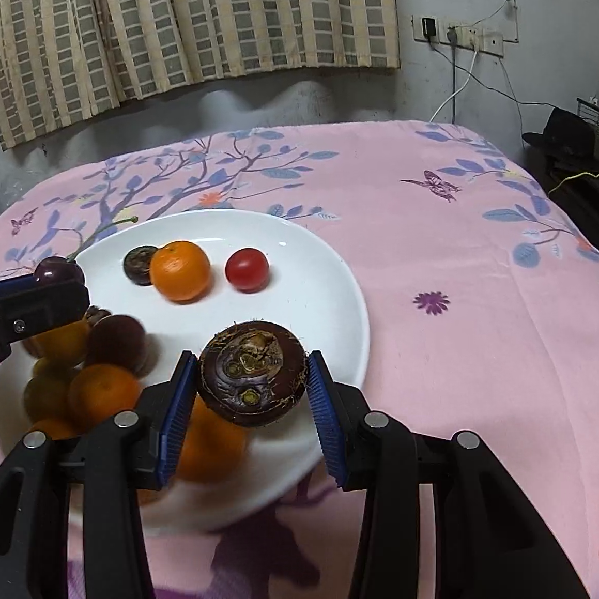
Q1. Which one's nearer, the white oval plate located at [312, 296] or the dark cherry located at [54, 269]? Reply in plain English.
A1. The dark cherry, it seems.

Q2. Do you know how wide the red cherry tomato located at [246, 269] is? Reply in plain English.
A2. Probably around 0.031 m.

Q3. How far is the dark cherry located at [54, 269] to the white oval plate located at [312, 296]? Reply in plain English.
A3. Straight line: 0.154 m.

